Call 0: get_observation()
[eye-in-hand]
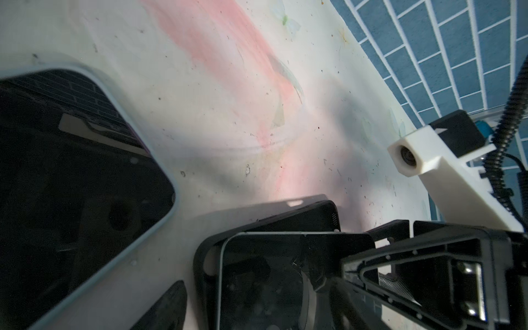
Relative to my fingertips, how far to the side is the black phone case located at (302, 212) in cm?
4.1 centimeters right.
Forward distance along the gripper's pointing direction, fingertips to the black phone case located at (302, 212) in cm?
Approx. 7.0 centimeters.
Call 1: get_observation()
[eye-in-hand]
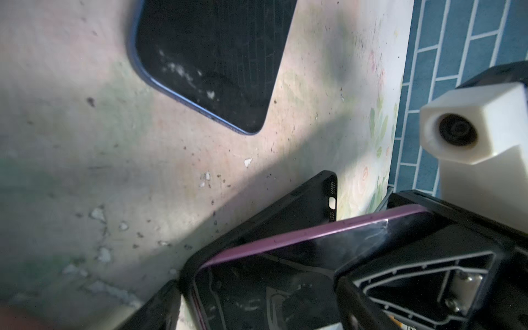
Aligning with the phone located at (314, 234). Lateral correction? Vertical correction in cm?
3.1 centimeters right / 2.1 centimeters up.
